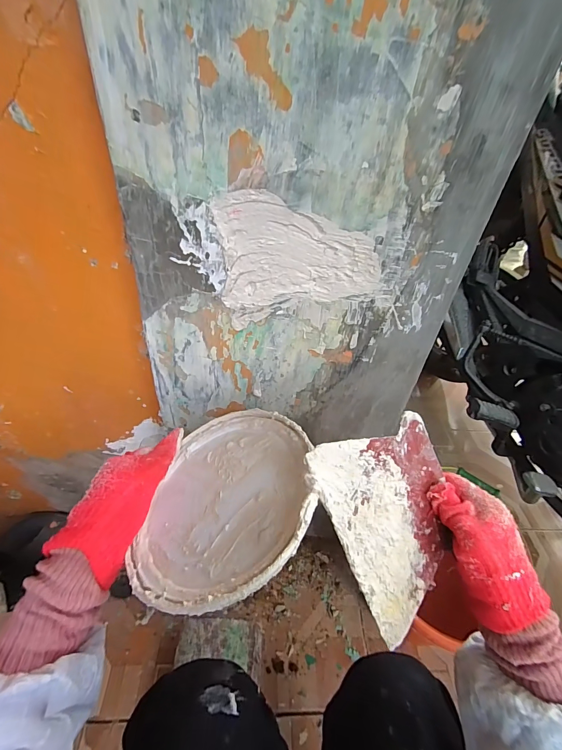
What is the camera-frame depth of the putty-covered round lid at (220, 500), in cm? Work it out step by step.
Edges: (276, 412), (174, 614)
Physical size across the view ≈ 19.7 cm
Apparent size = √((276 - 174)² + (614 - 412)²) = 226 px
Focal length ≈ 340 px
Depth = focal length × physical size / apparent size = 340 × 19.7 / 226 = 29.6 cm
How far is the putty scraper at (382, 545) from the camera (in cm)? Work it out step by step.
Edges: (318, 444), (396, 649)
Physical size across the view ≈ 19.0 cm
Apparent size = √((396 - 318)² + (649 - 444)²) = 219 px
Depth = focal length × physical size / apparent size = 340 × 19.0 / 219 = 29.5 cm
